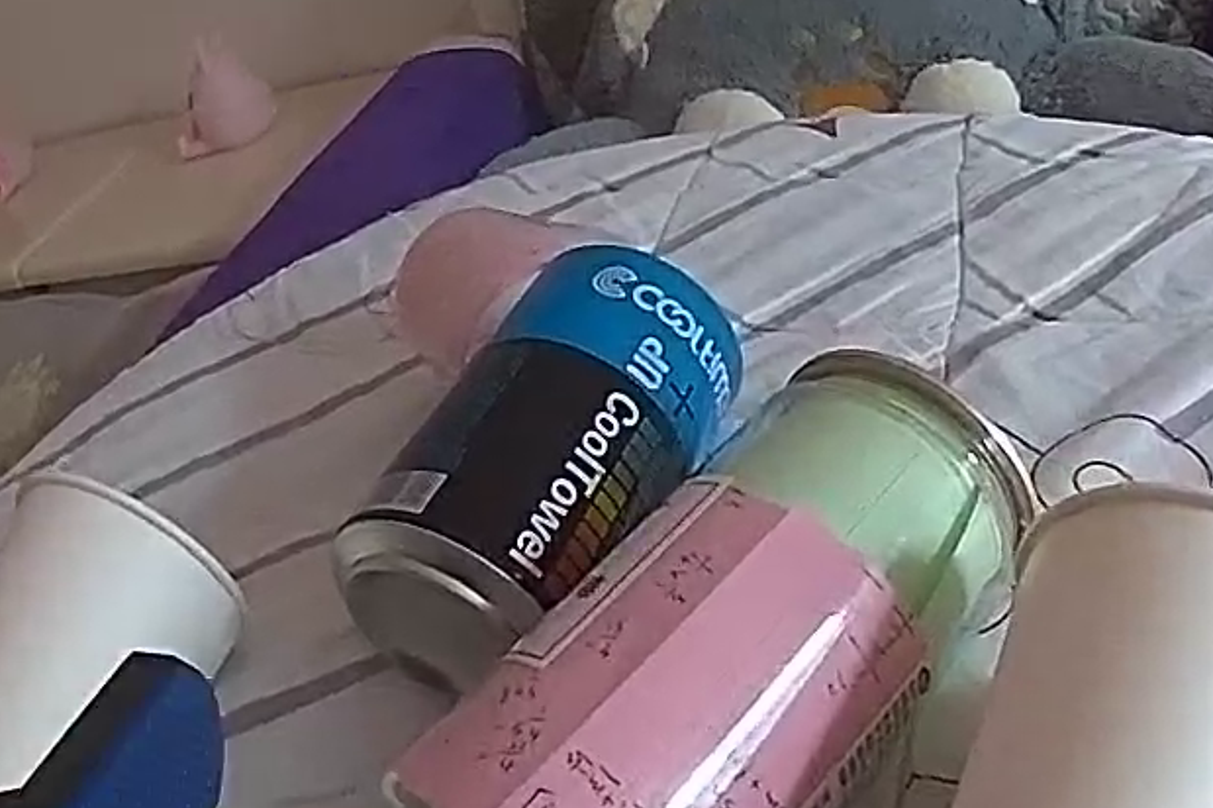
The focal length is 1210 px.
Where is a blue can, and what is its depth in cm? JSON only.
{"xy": [555, 471], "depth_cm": 26.5}
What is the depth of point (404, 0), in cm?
137.5
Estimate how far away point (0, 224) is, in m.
1.383
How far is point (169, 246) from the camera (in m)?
1.182
